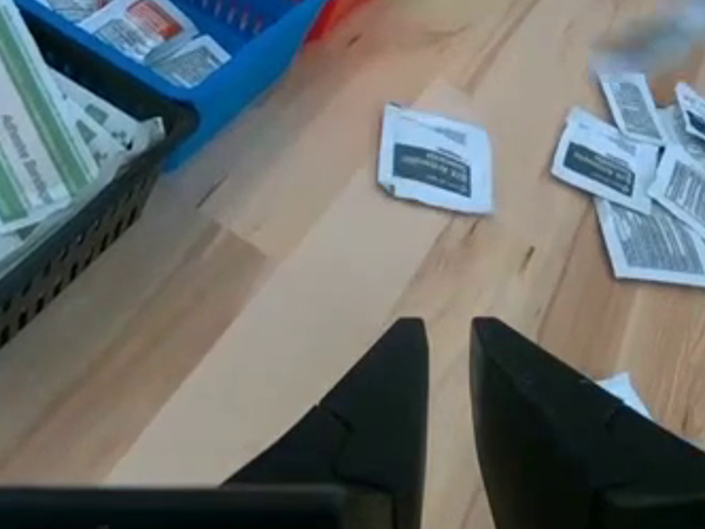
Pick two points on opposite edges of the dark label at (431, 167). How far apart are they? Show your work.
Physical span ≈ 3.5 cm
Edges: (394, 157), (470, 179)
Apparent span = √((470 - 394)² + (179 - 157)²) = 79 px
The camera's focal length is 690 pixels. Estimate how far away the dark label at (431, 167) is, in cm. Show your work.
Depth = focal length · physical span / apparent span = 690 · 3.5 / 79 = 30.6 cm
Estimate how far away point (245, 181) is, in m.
0.273
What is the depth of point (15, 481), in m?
0.186
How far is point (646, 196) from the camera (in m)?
0.339
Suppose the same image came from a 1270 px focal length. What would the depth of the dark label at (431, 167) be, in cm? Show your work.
Depth = focal length · physical span / apparent span = 1270 · 3.5 / 79 = 56.3 cm
